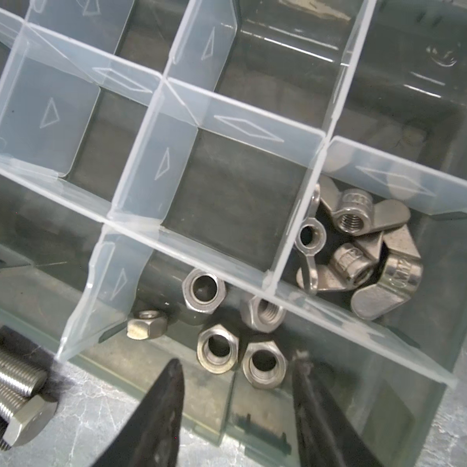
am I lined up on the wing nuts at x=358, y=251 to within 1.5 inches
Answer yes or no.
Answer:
no
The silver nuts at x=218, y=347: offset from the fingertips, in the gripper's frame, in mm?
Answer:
Move 9 millimetres left, 42 millimetres down and 48 millimetres forward.
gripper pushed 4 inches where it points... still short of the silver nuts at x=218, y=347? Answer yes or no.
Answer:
no
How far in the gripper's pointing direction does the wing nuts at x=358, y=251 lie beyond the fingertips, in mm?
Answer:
About 57 millimetres, forward only.
